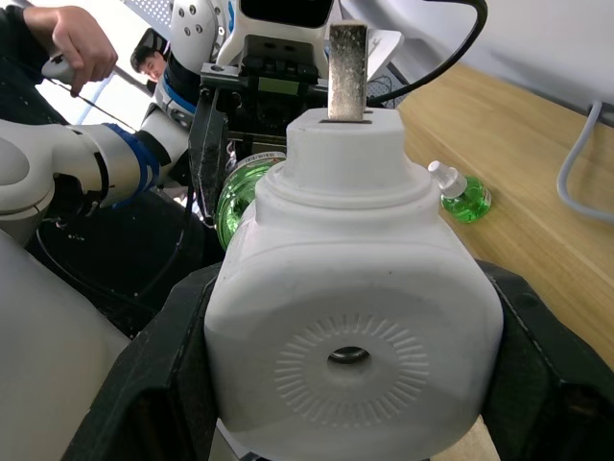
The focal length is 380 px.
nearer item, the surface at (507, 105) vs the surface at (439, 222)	the surface at (439, 222)
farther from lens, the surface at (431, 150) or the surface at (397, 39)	the surface at (397, 39)
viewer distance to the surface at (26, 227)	9 inches
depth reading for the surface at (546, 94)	18 inches
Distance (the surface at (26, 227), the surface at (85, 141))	3 inches
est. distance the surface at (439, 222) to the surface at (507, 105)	17 inches
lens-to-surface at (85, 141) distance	11 inches
